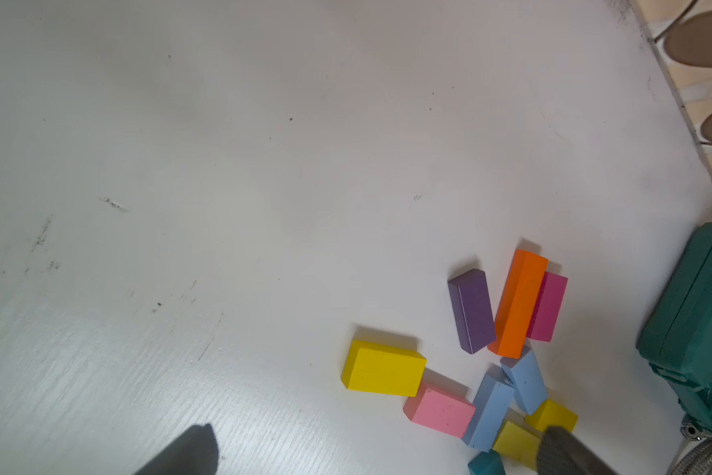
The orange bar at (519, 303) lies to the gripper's right.
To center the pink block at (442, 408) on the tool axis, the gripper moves 5 centimetres to the right and 14 centimetres down.
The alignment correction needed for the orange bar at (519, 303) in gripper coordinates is 12 centimetres to the right and 8 centimetres down.
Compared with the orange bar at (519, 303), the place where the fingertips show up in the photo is lower.
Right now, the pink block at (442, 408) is 20 centimetres from the gripper tips.
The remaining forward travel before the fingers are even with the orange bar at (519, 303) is 18 centimetres.
